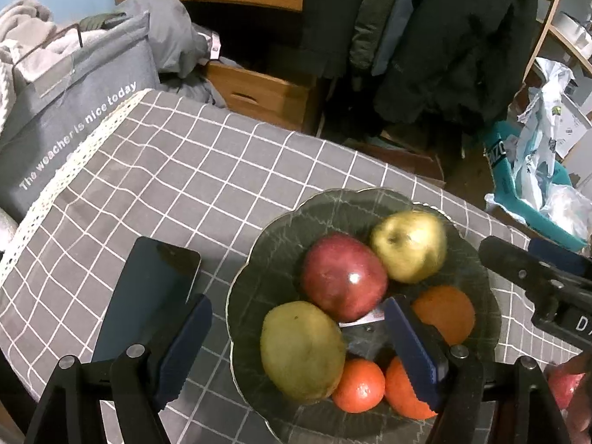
If the fingers spread to 0.03 m, is the red apple too wide for them? Return a boolean.
Answer:
True
To drag the red apple across to the yellow-green mango, does it go up or down in the image?
Answer:
Down
which way does the black phone need to move to get to the yellow-green mango? left or right?
Answer:
Right
in this photo, which way does the red apple have to slide to end up at the black phone: right or left?
Answer:
Left
